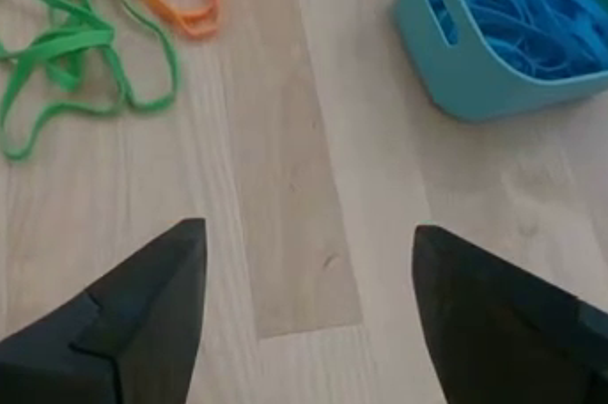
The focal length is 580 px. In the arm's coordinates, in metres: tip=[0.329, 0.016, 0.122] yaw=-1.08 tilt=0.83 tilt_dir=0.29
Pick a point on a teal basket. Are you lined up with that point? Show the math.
Teal basket: at (552, 0)
Going straight down, the gripper lands at: (213, 334)
Gap right in the image ≈ 0.177 m
Gap up in the image ≈ 0.179 m
Image right, in the arm's axes = (cos(yaw), sin(yaw)) = (cos(-1.08), sin(-1.08)) = (0.471, -0.882)
Image up, in the arm's axes = (-sin(yaw), cos(yaw)) = (0.882, 0.471)
Move = gap right × image right + gap up × image up = 0.177 × (0.471, -0.882) + 0.179 × (0.882, 0.471) = (0.241, -0.072) m
Goal = tip + move = (0.329, 0.016) + (0.241, -0.072) = (0.570, -0.056) m
Length of the move = √(0.241² + (-0.072)²) = 0.252 m
Lined up (within 0.02 m)? 0.252 ≥ 0.02, so no
